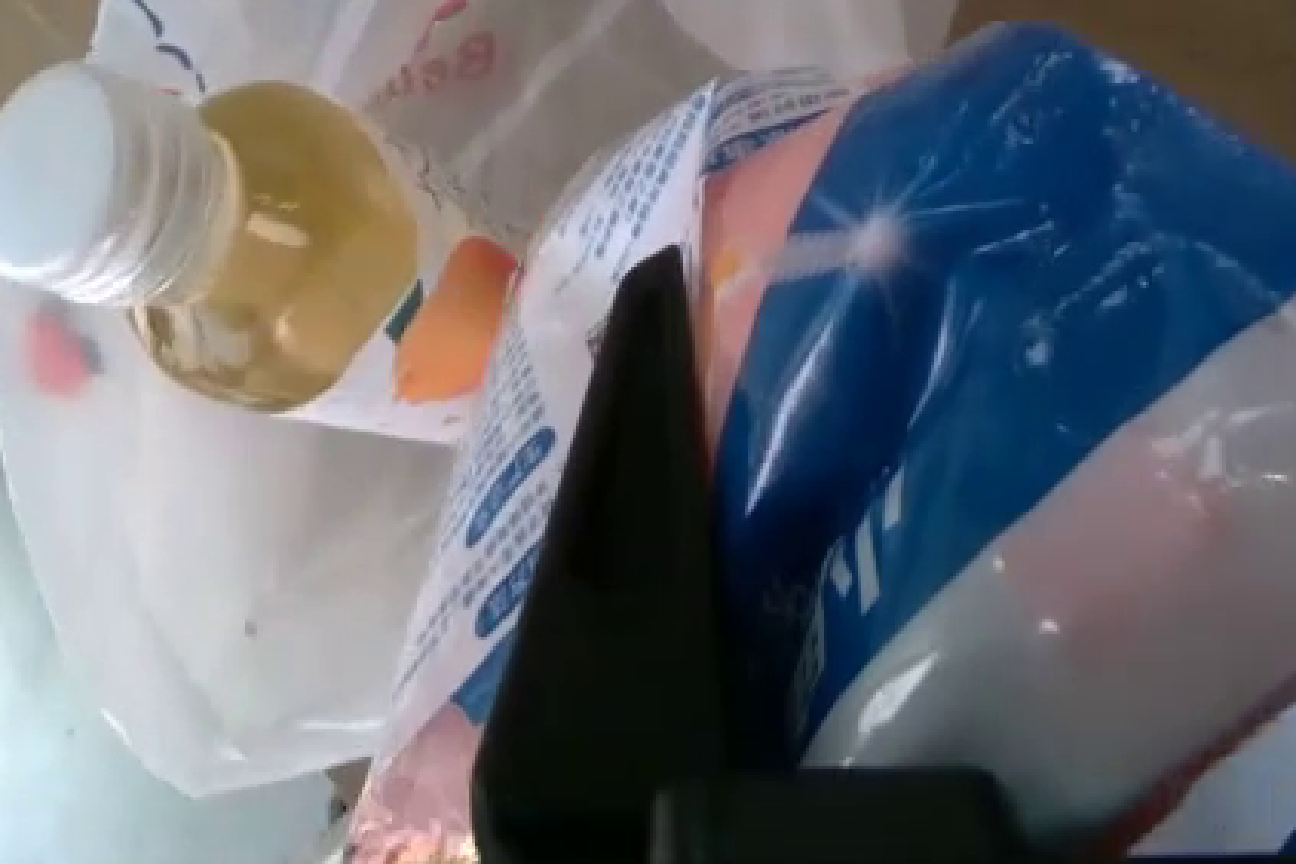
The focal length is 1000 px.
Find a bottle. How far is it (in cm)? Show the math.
Position in the image: (225, 216)
Edge pixels: (14, 98), (388, 320)
Size in the image = √((388 − 14)² + (320 − 98)²) = 435 px
Actual size ≈ 7.6 cm
Distance from the camera = focal length × actual size ÷ size in the image = 1000 × 7.6 ÷ 435 = 17.5 cm
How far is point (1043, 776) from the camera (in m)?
0.067
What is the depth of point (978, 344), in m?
0.075
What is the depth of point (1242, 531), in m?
0.063
